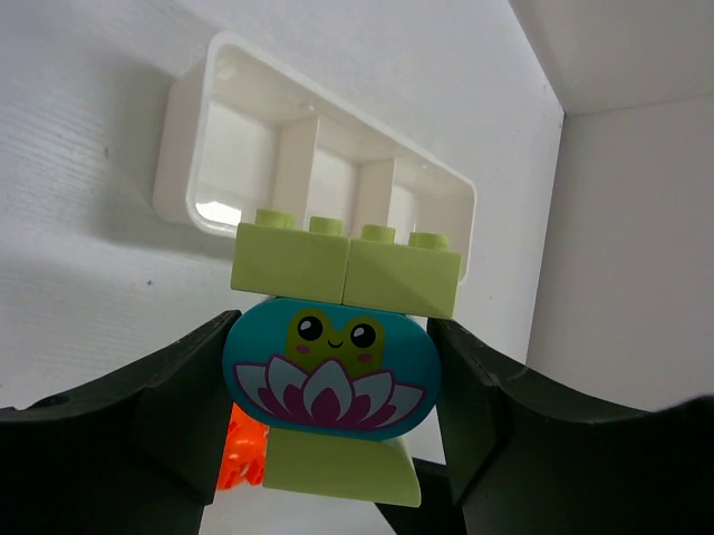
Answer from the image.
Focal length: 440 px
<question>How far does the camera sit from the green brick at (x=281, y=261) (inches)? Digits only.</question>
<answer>4.7</answer>
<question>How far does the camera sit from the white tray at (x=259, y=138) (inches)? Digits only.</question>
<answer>11.5</answer>
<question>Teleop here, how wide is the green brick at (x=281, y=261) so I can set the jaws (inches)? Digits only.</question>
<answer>0.7</answer>
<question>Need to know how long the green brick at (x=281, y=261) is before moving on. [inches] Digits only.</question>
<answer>1.2</answer>
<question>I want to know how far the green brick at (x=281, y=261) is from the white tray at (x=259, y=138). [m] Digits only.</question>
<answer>0.198</answer>
